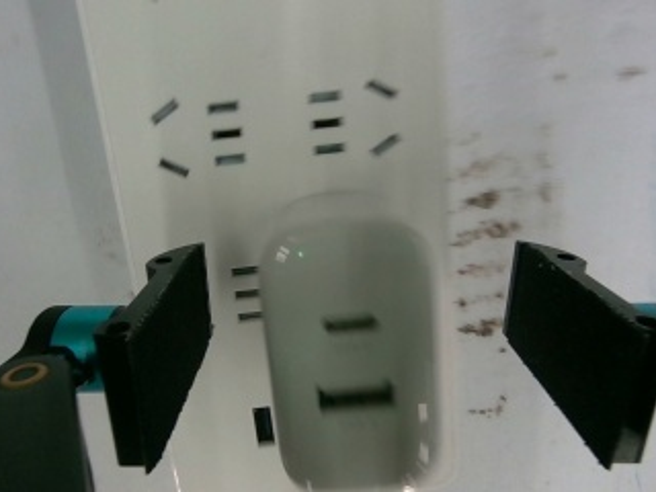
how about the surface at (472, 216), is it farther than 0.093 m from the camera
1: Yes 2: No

1: Yes

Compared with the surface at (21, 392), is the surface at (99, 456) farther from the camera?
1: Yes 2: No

1: Yes

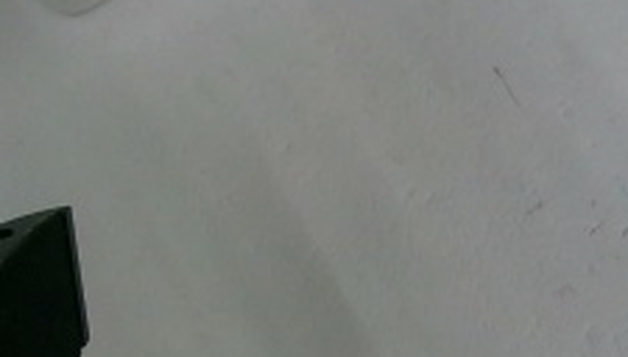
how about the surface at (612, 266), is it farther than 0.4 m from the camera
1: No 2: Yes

1: No

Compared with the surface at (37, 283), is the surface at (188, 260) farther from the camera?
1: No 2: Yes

2: Yes

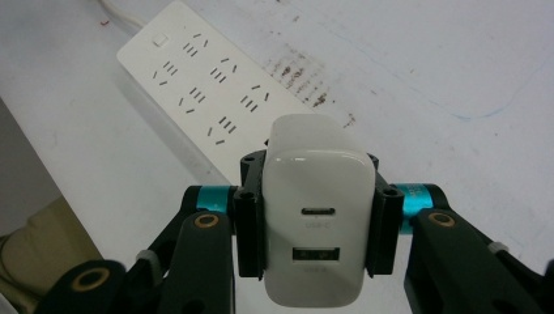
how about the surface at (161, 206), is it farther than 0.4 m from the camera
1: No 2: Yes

1: No

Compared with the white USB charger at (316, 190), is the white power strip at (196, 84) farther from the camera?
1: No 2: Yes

2: Yes

